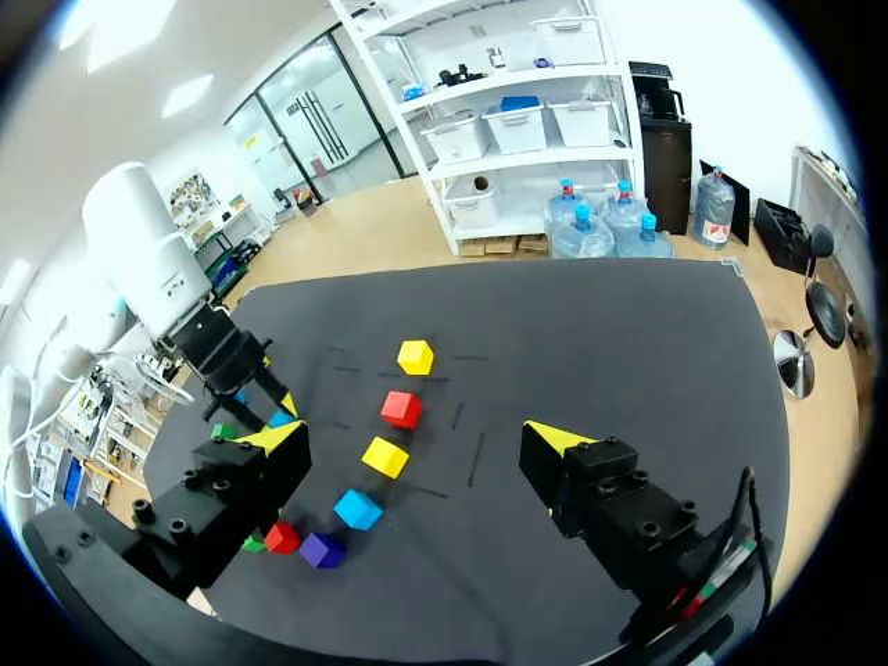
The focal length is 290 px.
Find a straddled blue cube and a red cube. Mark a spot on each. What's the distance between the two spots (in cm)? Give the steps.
Straddled blue cube: at (355, 507), depth ≈ 23.6 cm
Red cube: at (403, 408), depth ≈ 29.7 cm
Difference in the image plane ≈ 9.7 cm
Depth difference = 29.7 - 23.6 = 6.1 cm
Distance = sqrt(difference in the image plane^2 + depth difference^2) = sqrt(9.7^2 + 6.1^2) = 11.5 cm
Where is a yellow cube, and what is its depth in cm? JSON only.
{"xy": [383, 457], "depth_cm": 26.6}
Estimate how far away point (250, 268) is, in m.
3.715
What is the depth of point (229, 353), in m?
0.254
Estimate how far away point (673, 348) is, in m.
0.238
